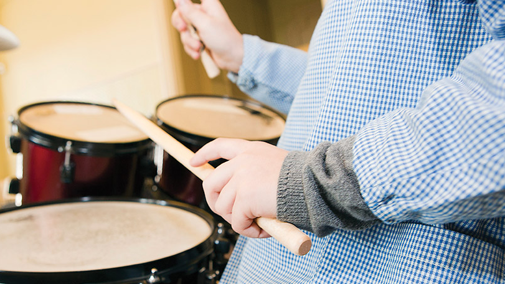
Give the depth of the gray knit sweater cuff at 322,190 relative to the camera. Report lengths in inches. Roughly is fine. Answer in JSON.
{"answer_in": 18}
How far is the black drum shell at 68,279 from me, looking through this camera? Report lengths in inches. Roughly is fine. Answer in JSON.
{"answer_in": 23}
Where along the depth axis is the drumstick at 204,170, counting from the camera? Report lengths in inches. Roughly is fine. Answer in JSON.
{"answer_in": 22}
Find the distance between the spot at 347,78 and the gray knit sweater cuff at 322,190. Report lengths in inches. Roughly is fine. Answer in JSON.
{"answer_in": 6}
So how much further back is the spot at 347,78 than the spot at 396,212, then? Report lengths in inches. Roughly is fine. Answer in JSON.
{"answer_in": 4}
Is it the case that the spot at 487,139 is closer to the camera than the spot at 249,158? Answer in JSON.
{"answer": true}
